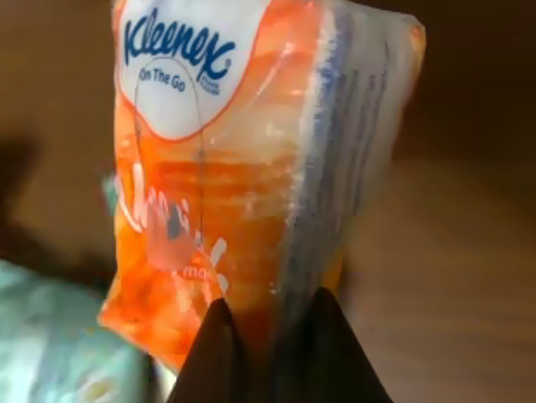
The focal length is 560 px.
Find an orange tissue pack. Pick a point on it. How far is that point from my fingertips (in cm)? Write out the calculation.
Where the fingertips would meet: pixel (252, 343), depth ≈ 9.5 cm
Orange tissue pack: pixel (242, 158), depth ≈ 8.2 cm
Forward = object depth − fingertip depth = 8.2 − 9.5 = -1.3 cm
Right of the fingertips ≈ -0.1 cm
Down from the fingertips ≈ -3.2 cm
Total distance = √(forward² + right² + down²) = √((-1.3)² + (-0.1)² + (-3.2)²) = 3.5 cm
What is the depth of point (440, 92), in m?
0.19
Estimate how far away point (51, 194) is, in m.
0.22
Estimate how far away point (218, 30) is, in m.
0.08
